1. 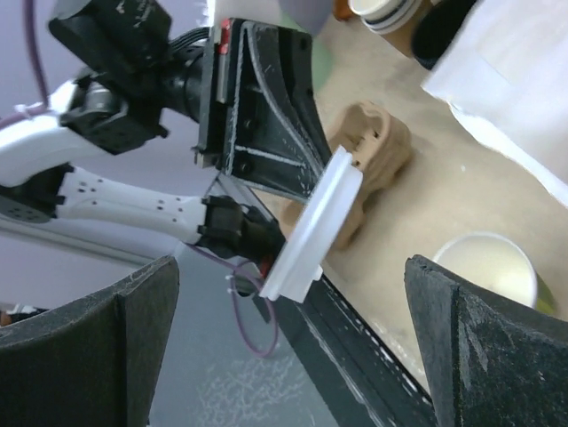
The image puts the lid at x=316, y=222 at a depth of sixteen centimetres.
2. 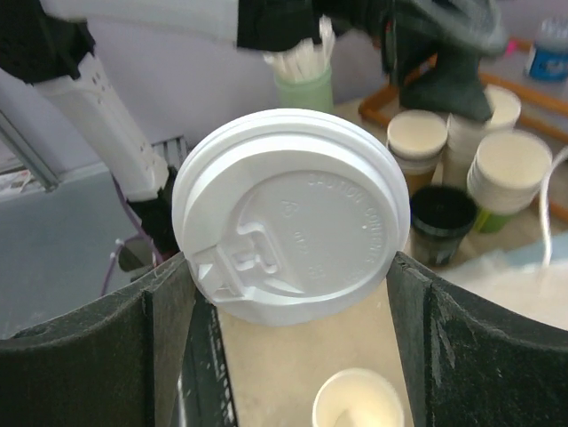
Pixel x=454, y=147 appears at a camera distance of fifty-six centimetres.
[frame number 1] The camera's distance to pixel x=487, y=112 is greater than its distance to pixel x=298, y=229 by six centimetres.
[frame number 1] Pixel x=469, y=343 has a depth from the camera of nine centimetres.
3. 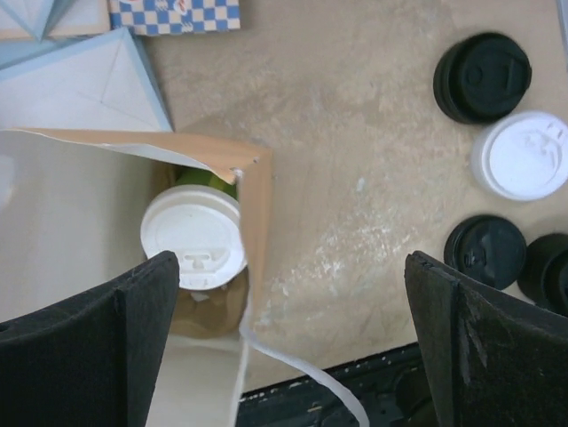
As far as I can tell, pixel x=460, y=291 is ten centimetres from the camera.
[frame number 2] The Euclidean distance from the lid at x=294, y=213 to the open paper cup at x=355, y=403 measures thirty-three centimetres.
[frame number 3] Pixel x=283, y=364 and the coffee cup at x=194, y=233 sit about twenty-five centimetres from each other.
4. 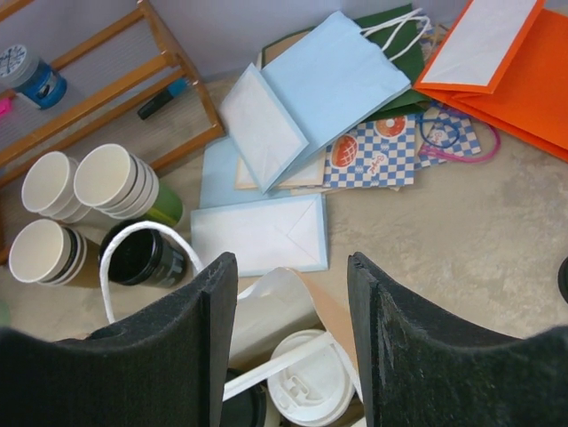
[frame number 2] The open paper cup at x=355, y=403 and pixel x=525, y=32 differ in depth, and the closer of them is the open paper cup at x=355, y=403.
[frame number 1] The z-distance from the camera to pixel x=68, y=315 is nine centimetres.
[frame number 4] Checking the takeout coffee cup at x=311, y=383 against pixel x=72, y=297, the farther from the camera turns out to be pixel x=72, y=297.
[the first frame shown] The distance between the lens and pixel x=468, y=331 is nine centimetres.
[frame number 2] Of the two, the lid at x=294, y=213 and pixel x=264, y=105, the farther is pixel x=264, y=105.
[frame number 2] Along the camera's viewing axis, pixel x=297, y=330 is fifty-five centimetres out.
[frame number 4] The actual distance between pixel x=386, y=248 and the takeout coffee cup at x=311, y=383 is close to twenty-two centimetres.
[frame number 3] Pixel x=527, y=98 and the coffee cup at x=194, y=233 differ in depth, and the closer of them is the coffee cup at x=194, y=233.
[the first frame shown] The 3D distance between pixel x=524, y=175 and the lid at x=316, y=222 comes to thirty-six centimetres.
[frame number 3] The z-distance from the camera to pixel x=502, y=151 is thirty-eight centimetres.
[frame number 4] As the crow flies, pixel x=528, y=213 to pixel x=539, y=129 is eleven centimetres.
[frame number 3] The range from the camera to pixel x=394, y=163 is forty-two centimetres.
